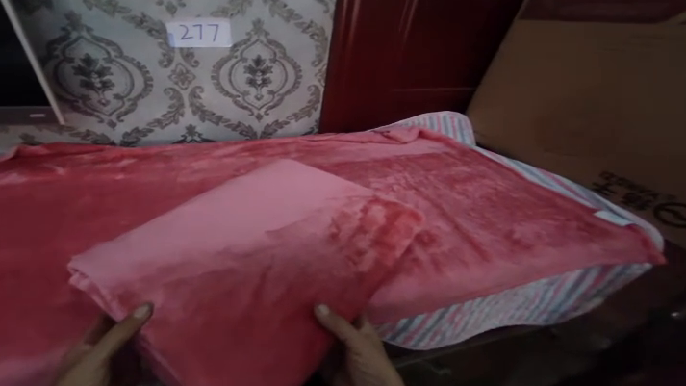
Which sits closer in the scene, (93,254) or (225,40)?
(93,254)

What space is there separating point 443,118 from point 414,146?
249mm

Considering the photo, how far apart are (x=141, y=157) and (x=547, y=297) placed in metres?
0.973

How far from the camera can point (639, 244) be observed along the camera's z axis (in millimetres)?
668

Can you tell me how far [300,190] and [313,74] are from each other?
0.441 m

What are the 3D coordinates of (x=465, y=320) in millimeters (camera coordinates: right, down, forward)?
(215, 295, 677)

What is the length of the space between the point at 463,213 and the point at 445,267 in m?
0.170

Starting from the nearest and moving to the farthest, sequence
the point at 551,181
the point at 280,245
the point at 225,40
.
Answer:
the point at 280,245, the point at 225,40, the point at 551,181

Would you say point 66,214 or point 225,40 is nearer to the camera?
point 66,214

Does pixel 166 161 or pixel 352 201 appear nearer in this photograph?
pixel 352 201

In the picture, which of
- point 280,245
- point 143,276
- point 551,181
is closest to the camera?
point 143,276

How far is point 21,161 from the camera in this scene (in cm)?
57.0

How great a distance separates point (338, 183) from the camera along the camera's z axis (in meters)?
0.550

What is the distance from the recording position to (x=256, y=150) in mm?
720

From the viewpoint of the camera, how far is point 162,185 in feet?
1.848

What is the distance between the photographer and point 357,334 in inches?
12.93

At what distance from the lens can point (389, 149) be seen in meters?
0.821

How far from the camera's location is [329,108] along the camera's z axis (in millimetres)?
840

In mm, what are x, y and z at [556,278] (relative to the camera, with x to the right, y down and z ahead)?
(422, 213, 762)

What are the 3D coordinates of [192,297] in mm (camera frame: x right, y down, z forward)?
(-150, 133, 313)

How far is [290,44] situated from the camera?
2.113ft

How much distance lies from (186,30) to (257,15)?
0.156 metres

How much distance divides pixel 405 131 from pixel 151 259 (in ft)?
2.473
